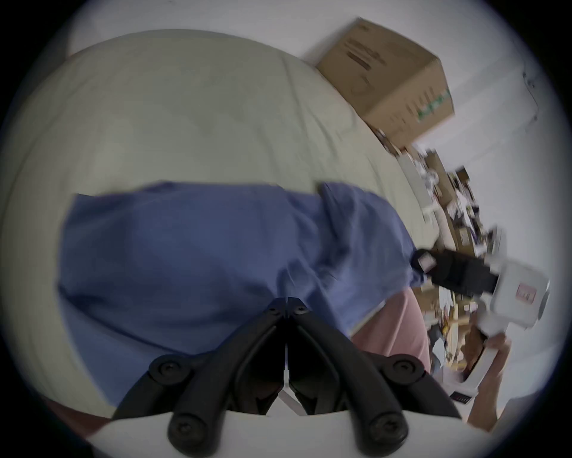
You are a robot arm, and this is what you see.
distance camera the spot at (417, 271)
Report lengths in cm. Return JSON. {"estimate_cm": 17.7}
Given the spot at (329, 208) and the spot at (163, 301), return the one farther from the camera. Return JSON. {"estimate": "spot at (329, 208)"}
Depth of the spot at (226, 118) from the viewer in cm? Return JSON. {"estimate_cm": 16.4}
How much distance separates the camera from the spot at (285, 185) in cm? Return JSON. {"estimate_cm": 17.4}
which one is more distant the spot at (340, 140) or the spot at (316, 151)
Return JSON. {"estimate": "spot at (340, 140)"}
